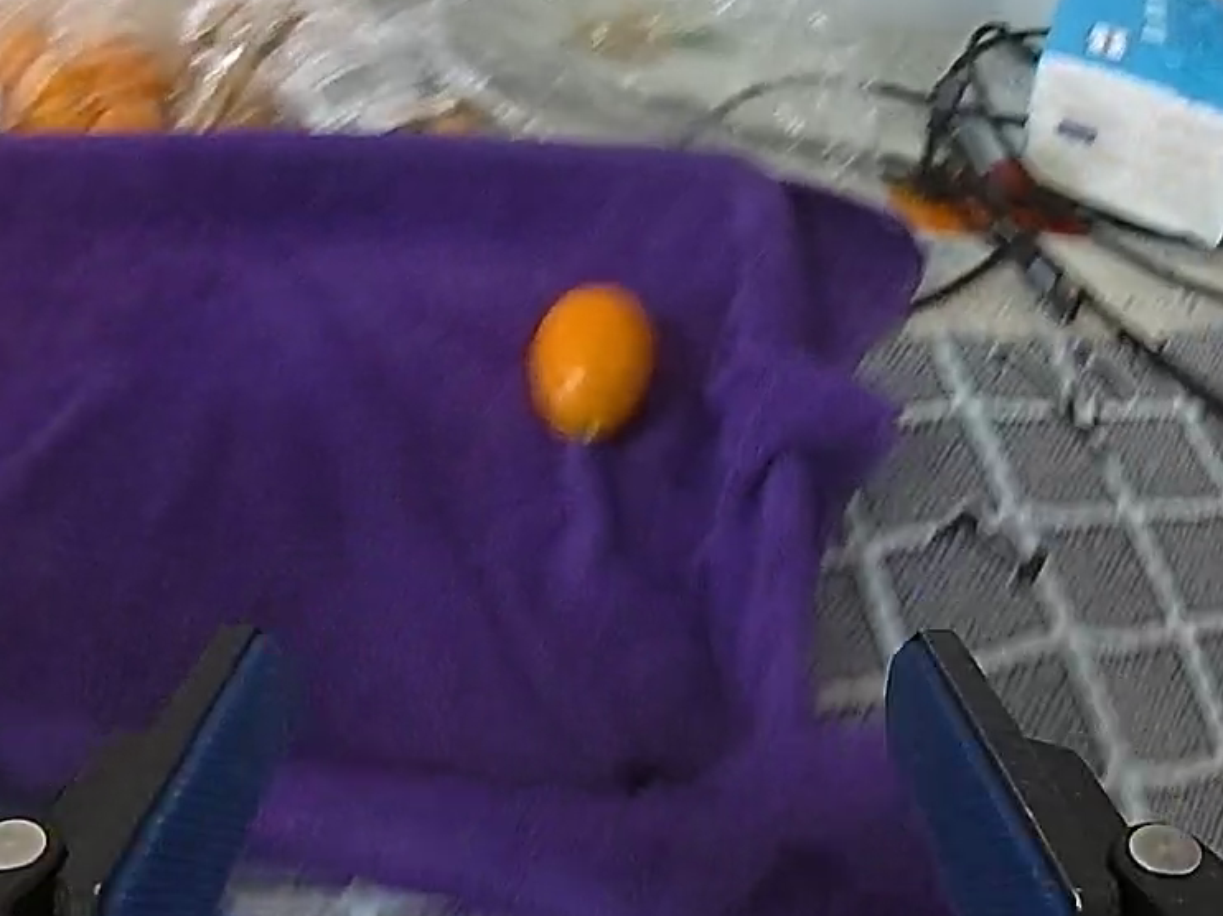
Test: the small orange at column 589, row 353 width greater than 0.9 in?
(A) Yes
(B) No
(A) Yes

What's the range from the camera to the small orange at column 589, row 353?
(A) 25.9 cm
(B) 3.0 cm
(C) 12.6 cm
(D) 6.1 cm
(A) 25.9 cm

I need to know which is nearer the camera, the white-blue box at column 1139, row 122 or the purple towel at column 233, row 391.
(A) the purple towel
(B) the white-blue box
(A) the purple towel

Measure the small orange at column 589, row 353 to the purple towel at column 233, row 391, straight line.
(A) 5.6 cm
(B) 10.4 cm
(B) 10.4 cm

